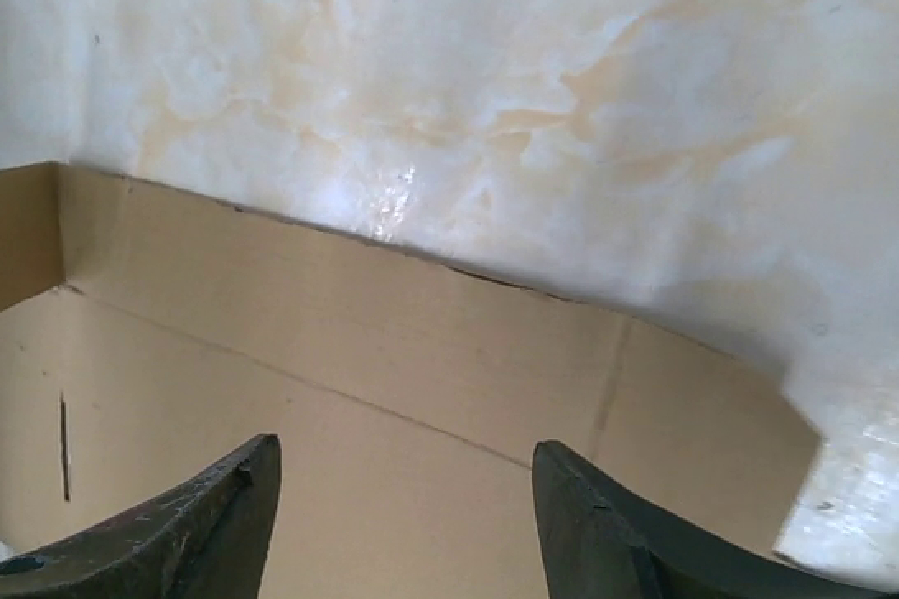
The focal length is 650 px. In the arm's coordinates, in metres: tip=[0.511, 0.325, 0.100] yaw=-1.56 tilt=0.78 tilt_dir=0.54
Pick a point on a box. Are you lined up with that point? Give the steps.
Box: pixel (160, 325)
Going straight down, the gripper lands at: (501, 380)
Offset right in the image ≈ -0.156 m
Offset up in the image ≈ 0.006 m
Image right, in the arm's axes = (cos(yaw), sin(yaw)) = (cos(-1.56), sin(-1.56)) = (0.011, -1.000)
Image up, in the arm's axes = (-sin(yaw), cos(yaw)) = (1.000, 0.011)
Move = offset right × image right + offset up × image up = -0.156 × (0.011, -1.000) + 0.006 × (1.000, 0.011) = (0.004, 0.156) m
New position = tip + move = (0.511, 0.325) + (0.004, 0.156) = (0.515, 0.481) m
Length of the move = √(0.004² + 0.156²) = 0.156 m
Lined up (within 0.02 m)? 0.156 ≥ 0.02, so no
